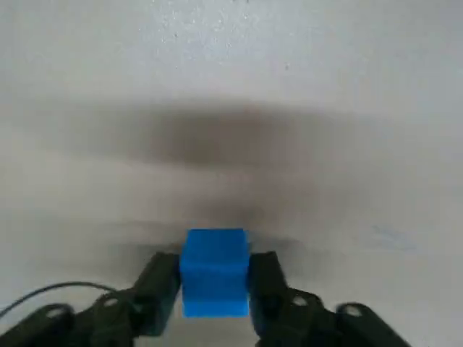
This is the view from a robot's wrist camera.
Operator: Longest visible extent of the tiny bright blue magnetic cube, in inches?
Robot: Approximately 1.8 inches
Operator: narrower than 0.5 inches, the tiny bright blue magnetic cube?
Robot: Nope
